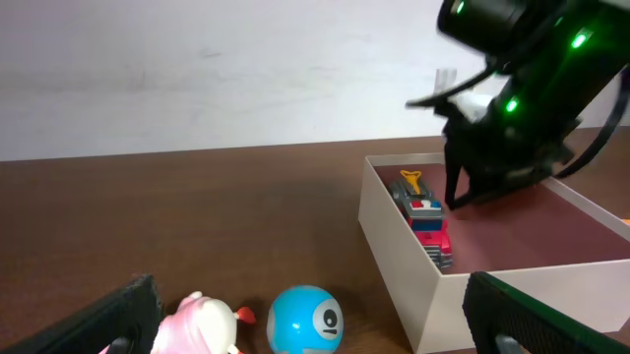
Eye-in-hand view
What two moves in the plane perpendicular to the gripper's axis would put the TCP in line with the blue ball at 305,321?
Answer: 0.007 meters left, 0.118 meters down.
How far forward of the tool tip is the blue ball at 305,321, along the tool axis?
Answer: ~0.087 meters.
